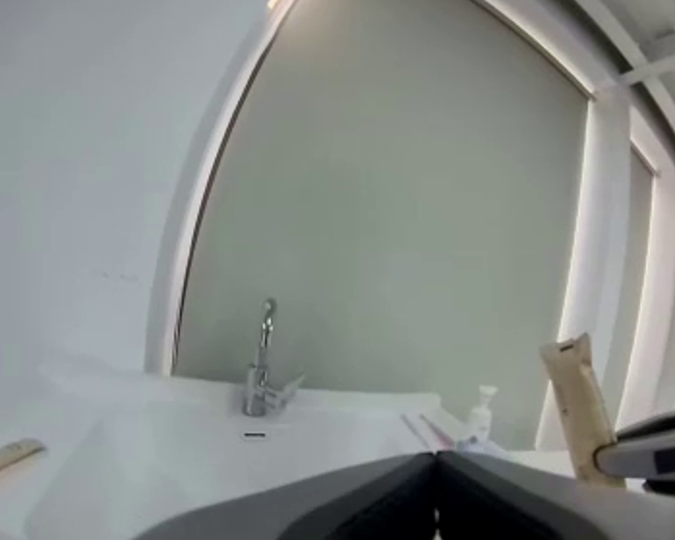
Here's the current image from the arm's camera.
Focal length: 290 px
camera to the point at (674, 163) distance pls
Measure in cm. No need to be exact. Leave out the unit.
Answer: 125
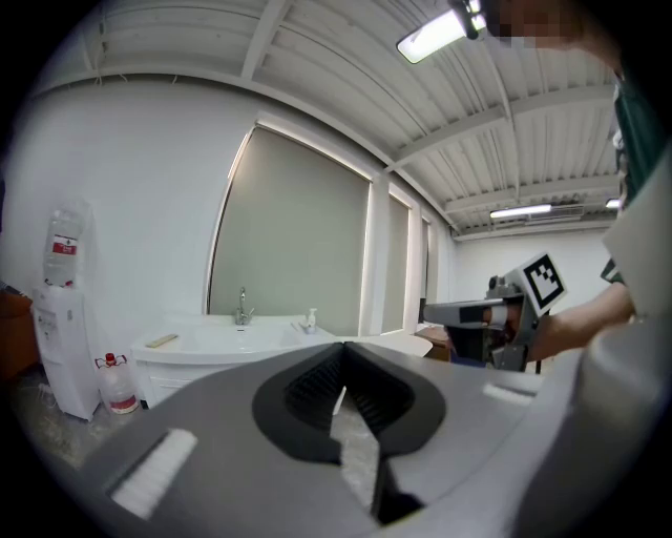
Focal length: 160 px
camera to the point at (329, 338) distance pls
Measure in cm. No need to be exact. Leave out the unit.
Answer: 92
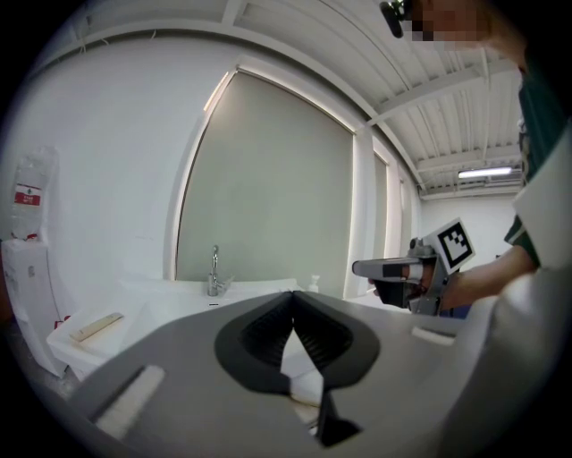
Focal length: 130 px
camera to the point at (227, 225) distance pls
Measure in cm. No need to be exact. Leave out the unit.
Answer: 79
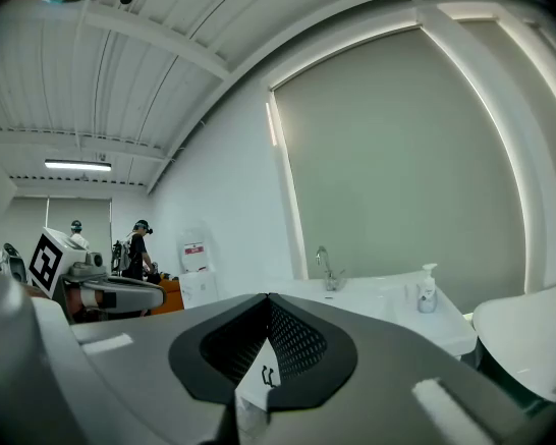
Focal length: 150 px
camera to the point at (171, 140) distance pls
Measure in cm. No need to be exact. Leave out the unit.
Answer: 205
